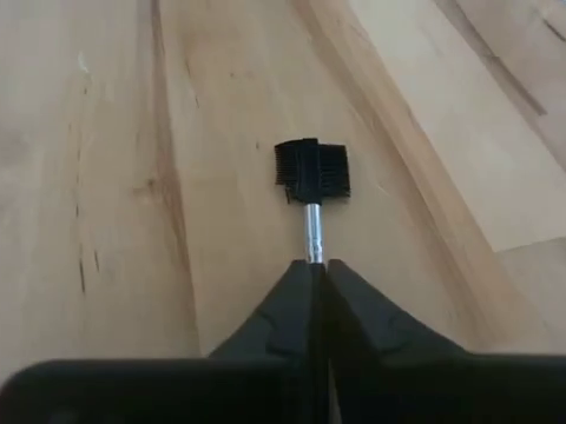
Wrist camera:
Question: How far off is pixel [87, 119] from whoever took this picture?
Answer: Roughly 101 millimeters.

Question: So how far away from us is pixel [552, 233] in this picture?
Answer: Roughly 92 millimeters.

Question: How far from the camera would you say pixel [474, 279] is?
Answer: Roughly 86 millimeters.

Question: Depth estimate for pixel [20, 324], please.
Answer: Roughly 77 millimeters.

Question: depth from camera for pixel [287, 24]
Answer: Roughly 121 millimeters.

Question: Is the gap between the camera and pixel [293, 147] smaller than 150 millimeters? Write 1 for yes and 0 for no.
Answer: 1

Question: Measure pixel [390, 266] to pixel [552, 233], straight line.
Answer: Roughly 42 millimeters.

